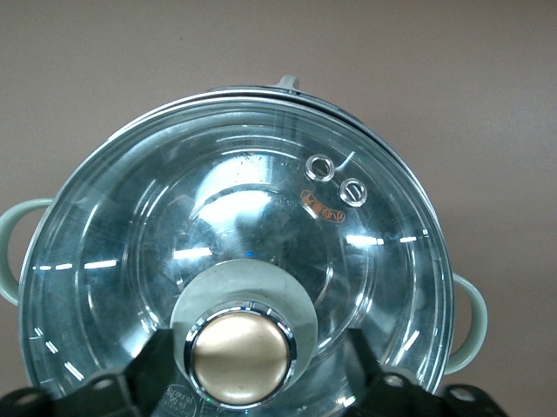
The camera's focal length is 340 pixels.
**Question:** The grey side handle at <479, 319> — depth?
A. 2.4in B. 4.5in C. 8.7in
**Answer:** C

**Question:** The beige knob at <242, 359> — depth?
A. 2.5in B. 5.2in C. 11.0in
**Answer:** B

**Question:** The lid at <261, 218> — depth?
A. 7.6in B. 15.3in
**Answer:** A

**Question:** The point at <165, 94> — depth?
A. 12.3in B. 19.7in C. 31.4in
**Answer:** A

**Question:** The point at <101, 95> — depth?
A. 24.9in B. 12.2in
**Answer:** B

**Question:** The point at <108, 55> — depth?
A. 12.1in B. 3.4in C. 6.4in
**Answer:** A

